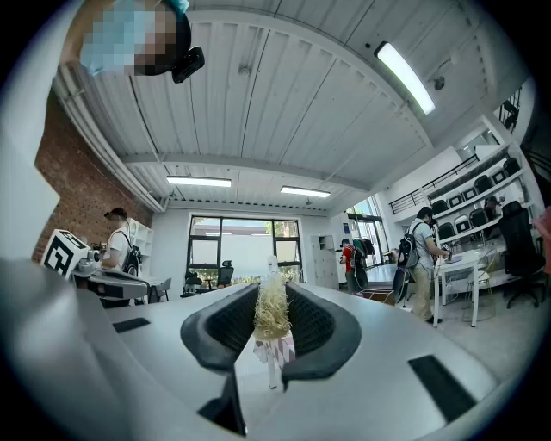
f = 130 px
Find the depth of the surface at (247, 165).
It's 7.1 feet away.
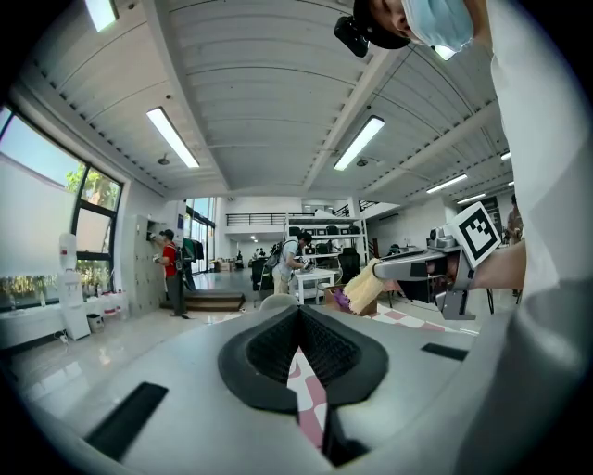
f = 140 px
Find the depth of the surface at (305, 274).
It's 7.1 feet away.
